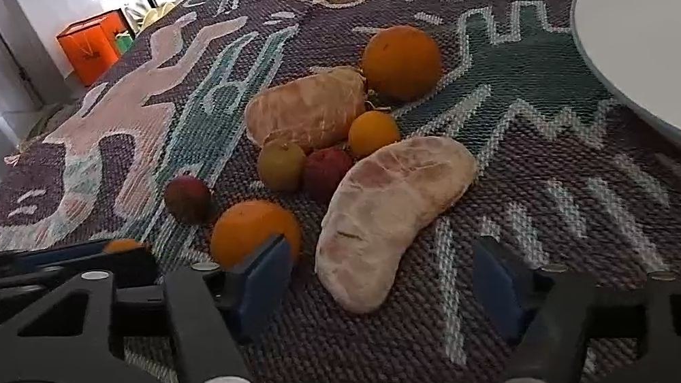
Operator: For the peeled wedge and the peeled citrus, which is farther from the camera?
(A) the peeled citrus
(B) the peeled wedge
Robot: (A) the peeled citrus
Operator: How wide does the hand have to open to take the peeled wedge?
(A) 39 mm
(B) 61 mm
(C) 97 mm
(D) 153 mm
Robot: (A) 39 mm
